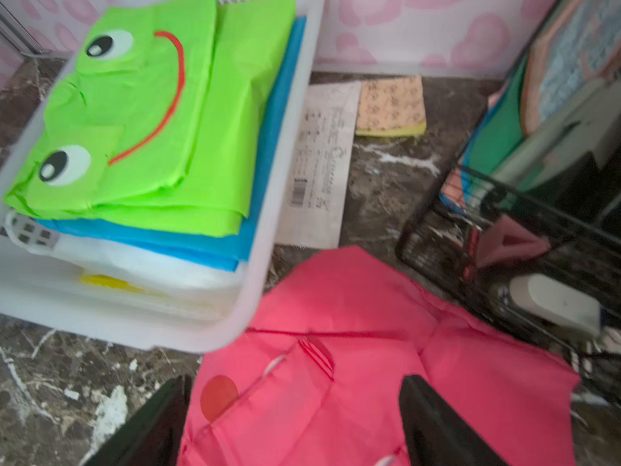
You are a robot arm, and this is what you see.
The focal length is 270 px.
Find: distance between gripper tips and the paper slip. Tell me briefly.
approx 25.2 centimetres

From the tips of the fingers, how far forward along the approach axis is the pink raincoat @ <366, 331>? Tell me briefly.
10.7 centimetres.

If the end effector travels 30 centimetres straight along where it's pointed, does it stop short of the folded green raincoat @ <163, 134>? True or false?
False.

Side of the pink raincoat @ <366, 331> with respect to the end effector: left or right? Tell me briefly.
For the pink raincoat @ <366, 331>, it's right.

How should I move, left or right, to get my gripper in line with the folded green raincoat @ <163, 134>? Tell me briefly.
Confirmed: left.

